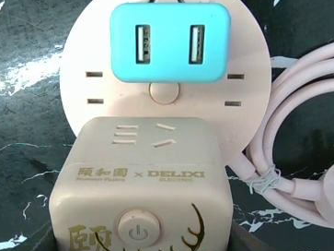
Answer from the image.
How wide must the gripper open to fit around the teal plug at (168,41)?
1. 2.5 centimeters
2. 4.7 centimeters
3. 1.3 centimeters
1.

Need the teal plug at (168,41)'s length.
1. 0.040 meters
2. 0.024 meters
1.

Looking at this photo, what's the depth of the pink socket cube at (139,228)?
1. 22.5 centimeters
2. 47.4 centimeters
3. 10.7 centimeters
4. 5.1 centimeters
3.

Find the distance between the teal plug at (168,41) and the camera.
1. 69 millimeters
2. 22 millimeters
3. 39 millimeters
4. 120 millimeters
4.

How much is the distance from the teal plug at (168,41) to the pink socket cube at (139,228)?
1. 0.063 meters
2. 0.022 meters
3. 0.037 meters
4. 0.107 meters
1.

